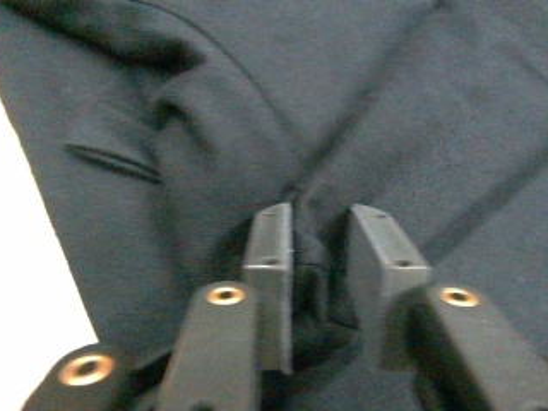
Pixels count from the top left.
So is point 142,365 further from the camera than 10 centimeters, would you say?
no
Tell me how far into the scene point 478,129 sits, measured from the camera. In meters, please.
0.159 meters
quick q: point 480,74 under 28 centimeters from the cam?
yes
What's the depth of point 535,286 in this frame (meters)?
0.119 meters
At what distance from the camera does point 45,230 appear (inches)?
3.7 inches
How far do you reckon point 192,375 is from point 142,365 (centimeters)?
1.5 centimeters
